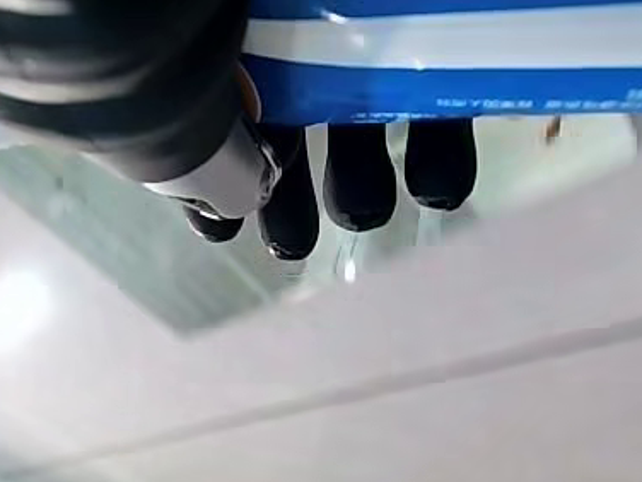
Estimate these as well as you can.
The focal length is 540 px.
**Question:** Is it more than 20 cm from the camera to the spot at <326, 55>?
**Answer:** Nope.

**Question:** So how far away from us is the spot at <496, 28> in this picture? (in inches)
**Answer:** Approx. 3.2 in.

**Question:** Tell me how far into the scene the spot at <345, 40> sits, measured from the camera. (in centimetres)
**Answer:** Approx. 8.5 cm.

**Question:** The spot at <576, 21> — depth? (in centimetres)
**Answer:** Approx. 7.9 cm.

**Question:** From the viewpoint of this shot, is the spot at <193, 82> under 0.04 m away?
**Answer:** Nope.

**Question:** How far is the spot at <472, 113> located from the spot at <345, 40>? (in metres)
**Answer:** Approx. 0.024 m.

